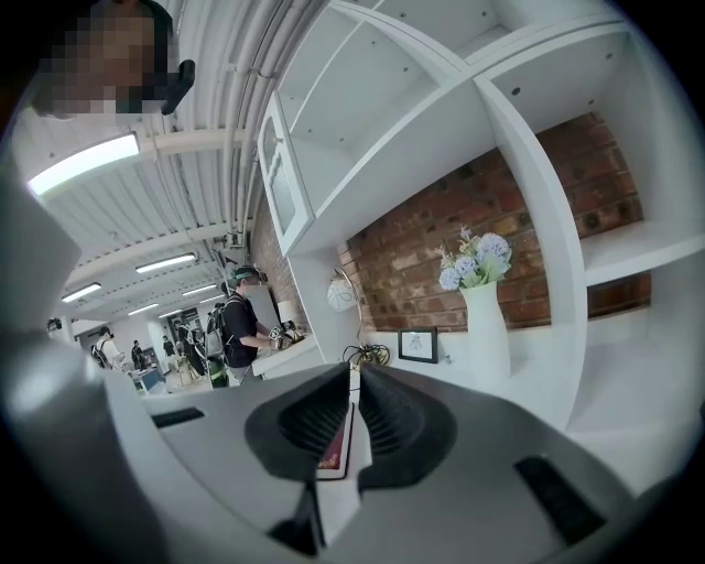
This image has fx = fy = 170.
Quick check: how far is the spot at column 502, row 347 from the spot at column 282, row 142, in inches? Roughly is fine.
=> I get 32 in.
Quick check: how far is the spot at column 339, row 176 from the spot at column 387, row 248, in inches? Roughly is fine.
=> I get 12 in.
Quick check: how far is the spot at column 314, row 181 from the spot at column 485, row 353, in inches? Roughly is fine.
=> I get 24 in.
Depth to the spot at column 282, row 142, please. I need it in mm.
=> Its depth is about 412 mm.
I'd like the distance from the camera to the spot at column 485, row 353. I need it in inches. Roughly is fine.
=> Roughly 11 in from the viewpoint.
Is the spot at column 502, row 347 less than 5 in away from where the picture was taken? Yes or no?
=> No.
